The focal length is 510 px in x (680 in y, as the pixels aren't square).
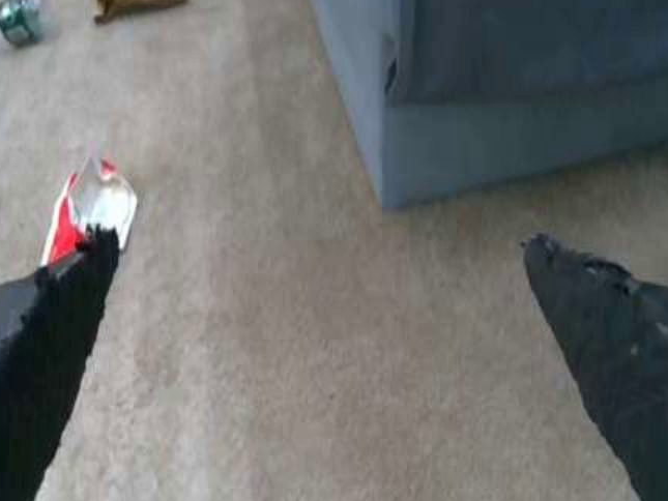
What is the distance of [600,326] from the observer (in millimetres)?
110

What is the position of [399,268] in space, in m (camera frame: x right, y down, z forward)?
(0.067, 0.014, 0.542)

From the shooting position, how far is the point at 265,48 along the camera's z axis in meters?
0.823

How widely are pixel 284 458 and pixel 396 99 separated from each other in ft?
0.808

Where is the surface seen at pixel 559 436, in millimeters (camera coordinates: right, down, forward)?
(183, 114, 432)

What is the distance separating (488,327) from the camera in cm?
49.5

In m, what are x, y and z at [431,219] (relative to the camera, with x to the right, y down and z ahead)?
(0.107, -0.026, 0.578)

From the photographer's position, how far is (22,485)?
7.5cm

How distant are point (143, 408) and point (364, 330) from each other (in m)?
0.220

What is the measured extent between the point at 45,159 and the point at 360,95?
1.560 ft

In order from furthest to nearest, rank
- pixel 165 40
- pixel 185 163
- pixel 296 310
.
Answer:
1. pixel 165 40
2. pixel 185 163
3. pixel 296 310

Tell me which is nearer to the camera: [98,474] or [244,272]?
[98,474]

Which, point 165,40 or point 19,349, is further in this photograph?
point 165,40

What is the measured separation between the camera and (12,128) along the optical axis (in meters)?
0.760

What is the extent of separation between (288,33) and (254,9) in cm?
10.5

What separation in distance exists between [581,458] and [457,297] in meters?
0.150

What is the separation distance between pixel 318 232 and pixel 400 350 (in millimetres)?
151

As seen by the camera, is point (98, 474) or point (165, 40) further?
point (165, 40)

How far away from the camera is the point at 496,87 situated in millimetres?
439

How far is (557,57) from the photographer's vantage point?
436mm

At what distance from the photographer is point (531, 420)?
0.440 meters

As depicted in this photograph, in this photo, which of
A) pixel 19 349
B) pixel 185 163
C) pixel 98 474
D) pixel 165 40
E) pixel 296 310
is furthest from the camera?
pixel 165 40

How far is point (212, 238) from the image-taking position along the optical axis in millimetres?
586
